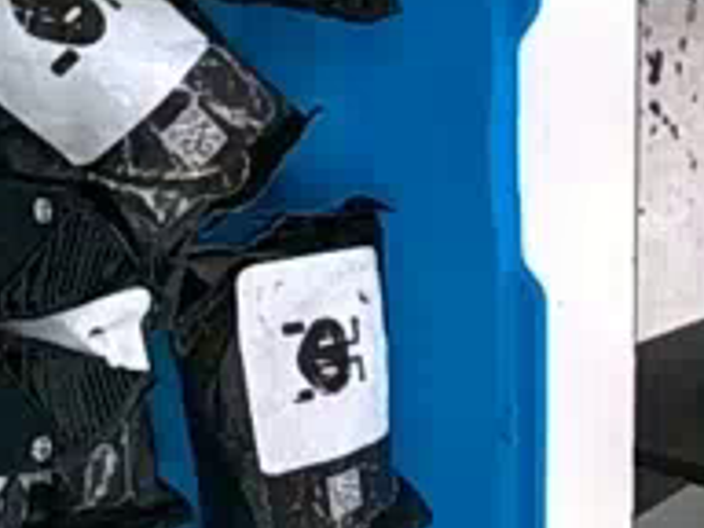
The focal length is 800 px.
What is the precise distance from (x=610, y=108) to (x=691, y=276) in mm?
1754

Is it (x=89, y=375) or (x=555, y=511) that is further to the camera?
(x=555, y=511)

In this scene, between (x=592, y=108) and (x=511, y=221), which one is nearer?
(x=511, y=221)

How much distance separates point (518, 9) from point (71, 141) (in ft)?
0.457

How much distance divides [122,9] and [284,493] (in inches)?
5.72

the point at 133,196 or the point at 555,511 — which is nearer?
the point at 133,196

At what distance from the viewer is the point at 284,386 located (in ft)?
0.805

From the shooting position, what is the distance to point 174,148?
0.214m

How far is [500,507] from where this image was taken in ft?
0.894

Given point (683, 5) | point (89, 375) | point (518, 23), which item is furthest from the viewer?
point (683, 5)

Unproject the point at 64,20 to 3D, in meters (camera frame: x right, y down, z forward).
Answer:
(-0.070, -0.059, 0.201)

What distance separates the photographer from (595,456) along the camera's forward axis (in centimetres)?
42.6

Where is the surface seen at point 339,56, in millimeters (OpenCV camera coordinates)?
(-4, -73, 286)

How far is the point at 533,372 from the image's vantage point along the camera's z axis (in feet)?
0.866

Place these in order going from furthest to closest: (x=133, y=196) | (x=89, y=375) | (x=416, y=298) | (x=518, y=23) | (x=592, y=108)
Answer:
(x=592, y=108) > (x=416, y=298) > (x=518, y=23) > (x=133, y=196) > (x=89, y=375)

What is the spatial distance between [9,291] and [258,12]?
0.155 meters

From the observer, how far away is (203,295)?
0.784 feet

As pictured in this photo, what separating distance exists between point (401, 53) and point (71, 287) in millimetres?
149

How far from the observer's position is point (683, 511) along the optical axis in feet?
6.779

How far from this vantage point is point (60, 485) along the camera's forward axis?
0.662 ft

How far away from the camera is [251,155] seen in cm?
22.7

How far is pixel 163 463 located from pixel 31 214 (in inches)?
5.10

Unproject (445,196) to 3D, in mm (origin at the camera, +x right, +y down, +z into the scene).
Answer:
(32, -23, 269)
